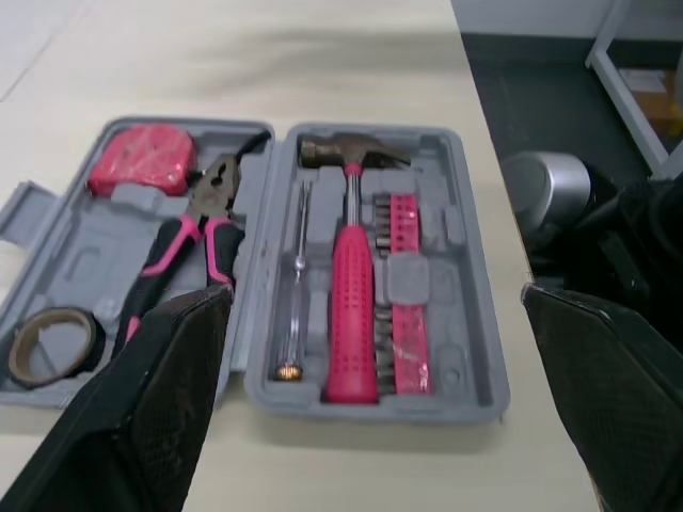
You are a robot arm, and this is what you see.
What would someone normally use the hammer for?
It is normally used for driving in nails and pulling them out.
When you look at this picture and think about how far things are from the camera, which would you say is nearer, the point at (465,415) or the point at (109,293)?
point at (465,415)
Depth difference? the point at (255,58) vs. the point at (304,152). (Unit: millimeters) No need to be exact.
95
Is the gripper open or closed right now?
The gripper is open, with a wide gap between its two fingers.
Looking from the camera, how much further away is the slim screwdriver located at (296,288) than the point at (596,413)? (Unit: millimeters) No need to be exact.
151
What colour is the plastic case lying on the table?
Grey
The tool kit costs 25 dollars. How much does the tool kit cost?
25 dollars
